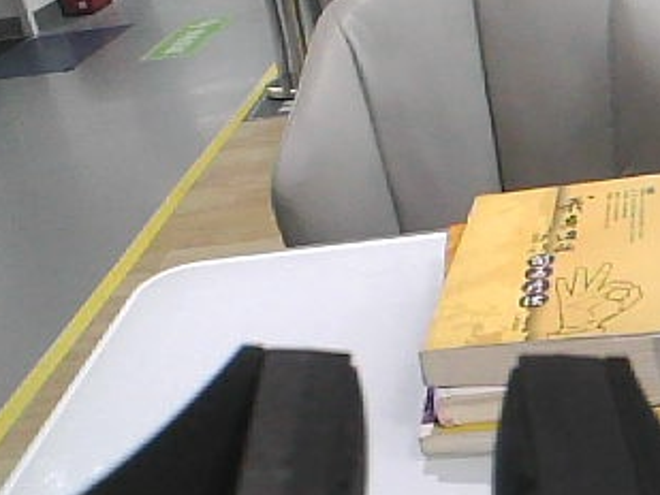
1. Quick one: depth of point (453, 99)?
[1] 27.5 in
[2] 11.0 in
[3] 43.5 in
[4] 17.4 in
[3]
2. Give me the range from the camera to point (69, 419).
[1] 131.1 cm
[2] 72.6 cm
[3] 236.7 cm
[2]
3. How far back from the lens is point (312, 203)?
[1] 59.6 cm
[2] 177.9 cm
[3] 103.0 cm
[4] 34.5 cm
[3]
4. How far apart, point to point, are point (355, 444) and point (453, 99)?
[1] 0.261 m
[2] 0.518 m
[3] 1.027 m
[3]
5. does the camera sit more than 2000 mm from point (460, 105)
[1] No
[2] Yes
[1]
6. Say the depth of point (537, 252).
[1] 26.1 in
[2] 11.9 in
[1]
